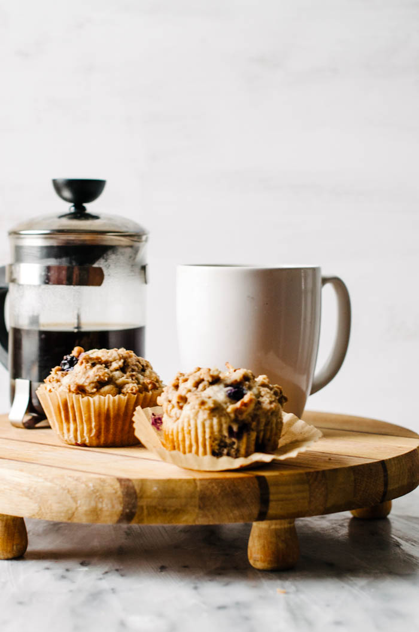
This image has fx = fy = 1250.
Report the depth value at point (203, 404). Report lengths in mm. Leave out the unit.
Answer:
712
I'd like the distance from the camera to the metal lid of french press. Report lengths in mm. Leave out the unit.
Answer:
859
Is the mug handle at (340, 335) at a shallower depth than the wooden stand leg at (273, 545)?
Answer:
no
